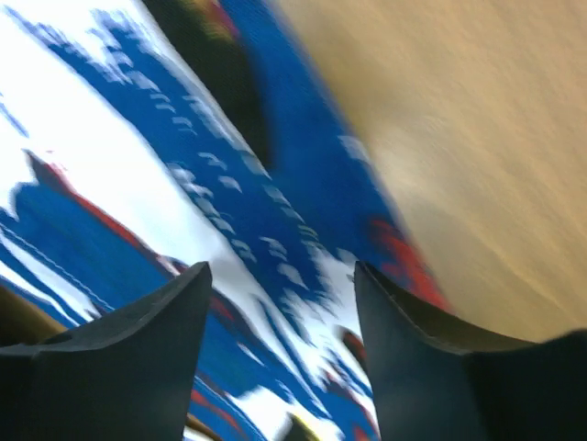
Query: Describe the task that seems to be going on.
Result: The gripper seems to be reaching for or handling a patterned, cloth-like item.
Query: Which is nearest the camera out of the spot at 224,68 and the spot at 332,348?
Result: The spot at 224,68
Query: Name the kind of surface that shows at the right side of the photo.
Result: A tan, wood-like surface.
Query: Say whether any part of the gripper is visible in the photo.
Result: Yes, two dark fingers.
